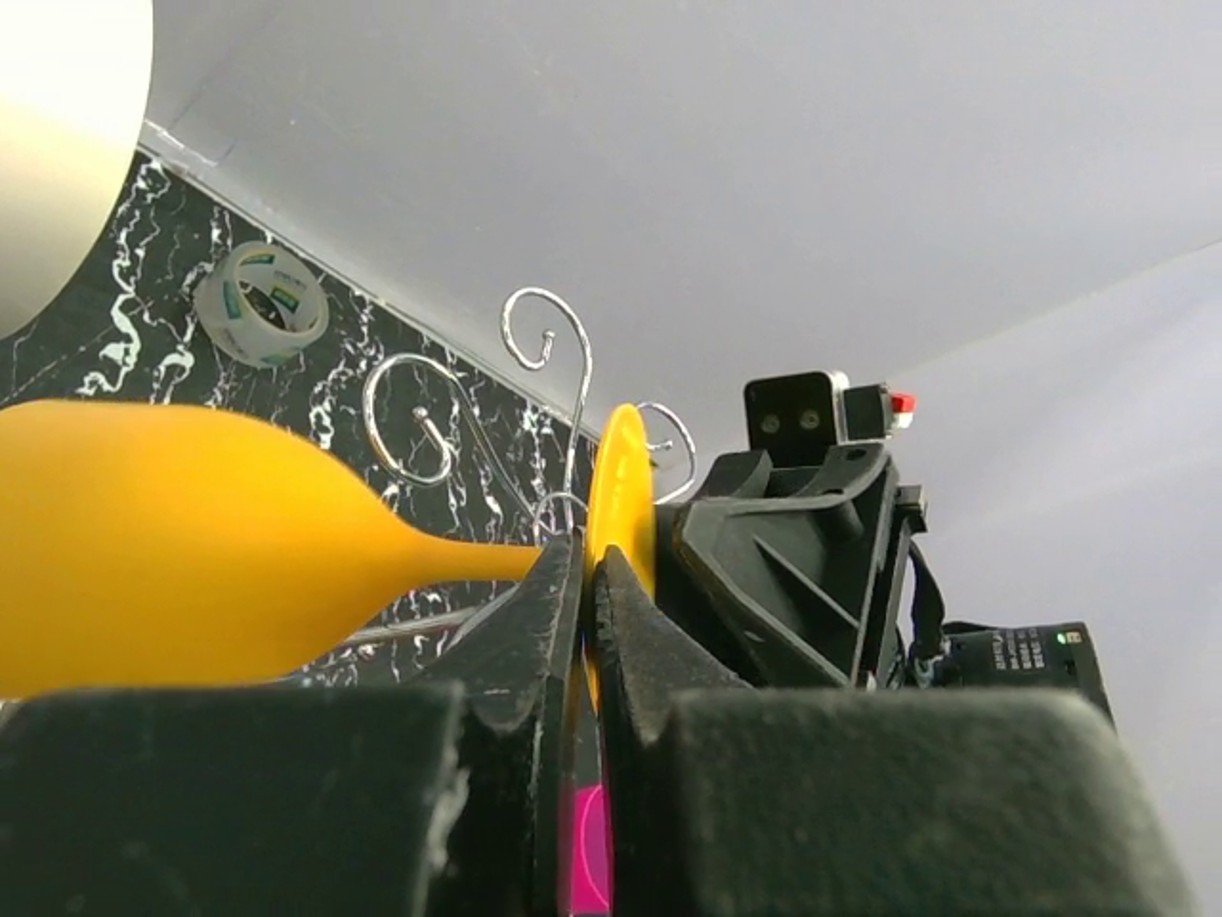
For the tape roll at (243, 287), the width is 104 millimeters.
Seen from the camera, of the tape roll at (243, 287) and the white cylinder the further one is the tape roll.
